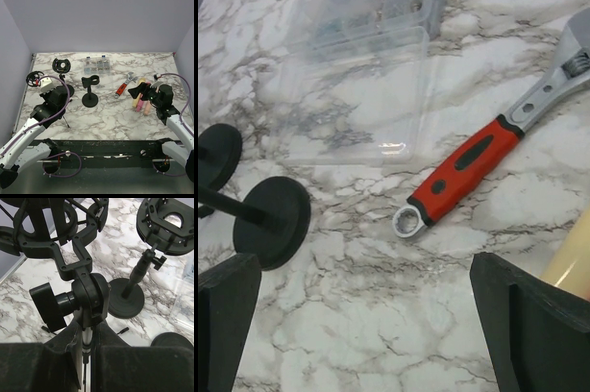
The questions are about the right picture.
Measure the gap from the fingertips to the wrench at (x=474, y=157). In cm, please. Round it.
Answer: 19 cm
